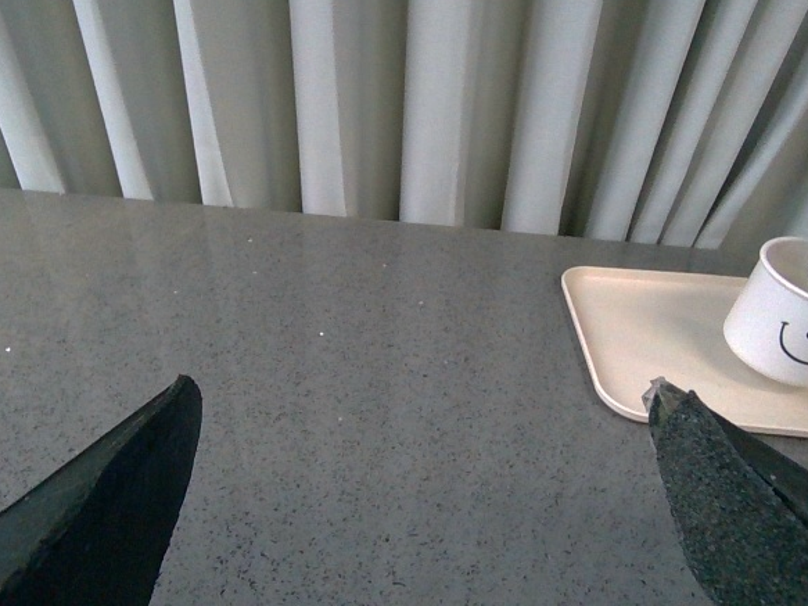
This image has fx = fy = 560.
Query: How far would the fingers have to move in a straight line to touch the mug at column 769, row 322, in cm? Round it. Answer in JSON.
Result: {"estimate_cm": 41}
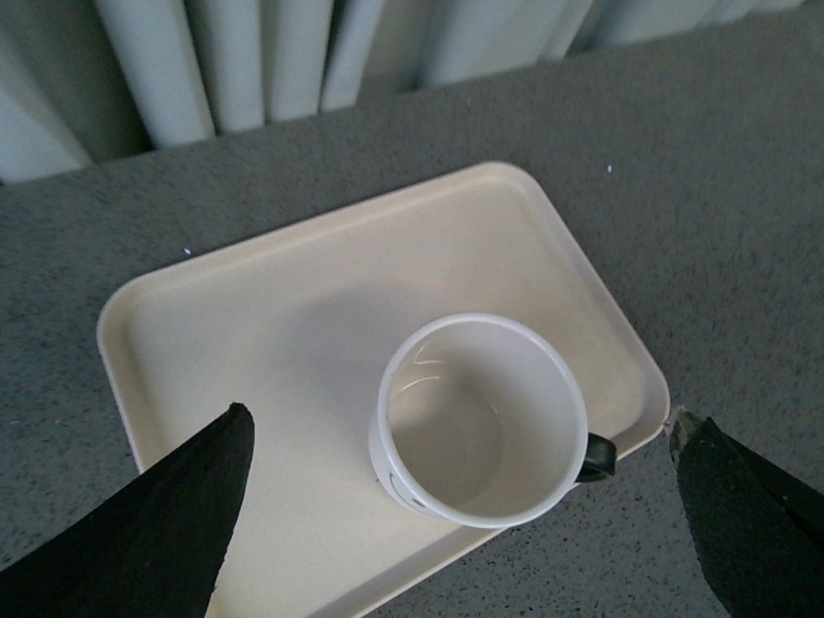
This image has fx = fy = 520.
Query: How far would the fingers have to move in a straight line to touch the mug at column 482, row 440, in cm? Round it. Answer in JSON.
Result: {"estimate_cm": 21}
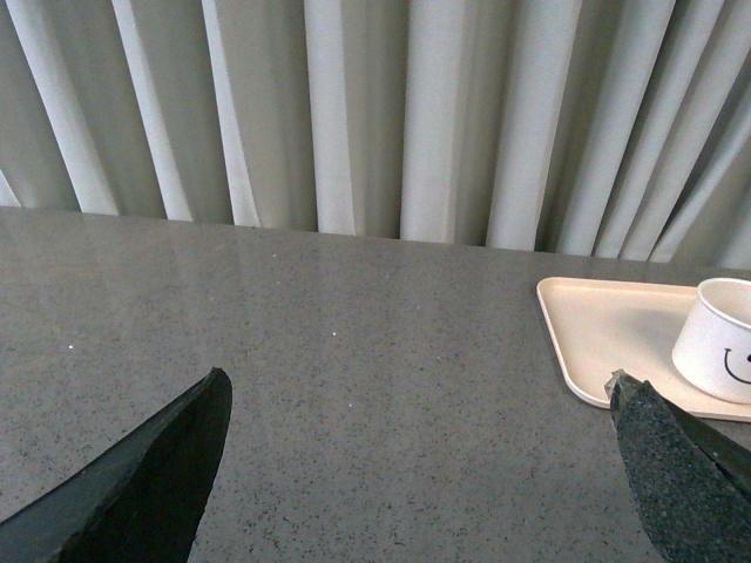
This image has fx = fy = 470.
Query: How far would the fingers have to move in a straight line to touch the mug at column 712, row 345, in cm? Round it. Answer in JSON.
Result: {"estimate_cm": 42}
